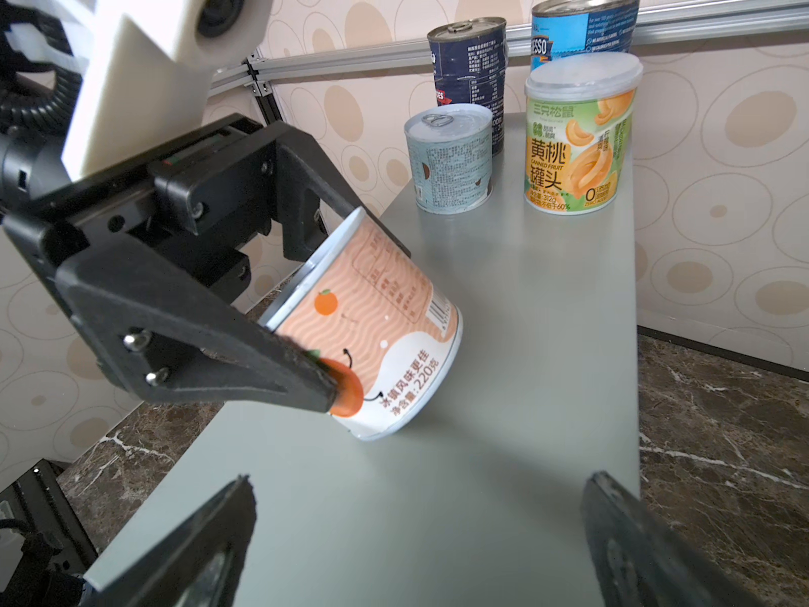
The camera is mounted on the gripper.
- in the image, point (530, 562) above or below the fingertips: Below.
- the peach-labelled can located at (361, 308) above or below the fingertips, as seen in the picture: Above.
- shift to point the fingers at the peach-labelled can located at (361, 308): 1.9 centimetres left, 3.1 centimetres up.
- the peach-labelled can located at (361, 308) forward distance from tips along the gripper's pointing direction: 4.4 centimetres.
